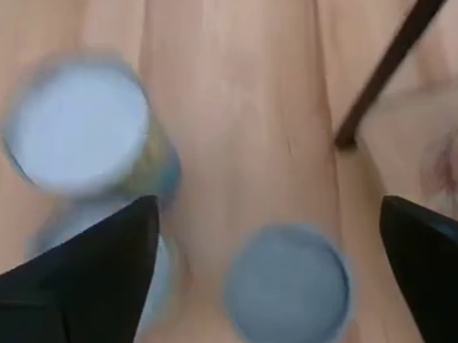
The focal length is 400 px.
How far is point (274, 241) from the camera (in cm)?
21.0
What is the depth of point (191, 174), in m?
0.273
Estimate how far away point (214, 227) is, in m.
0.261
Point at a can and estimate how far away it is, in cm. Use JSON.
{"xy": [88, 146], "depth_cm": 18.3}
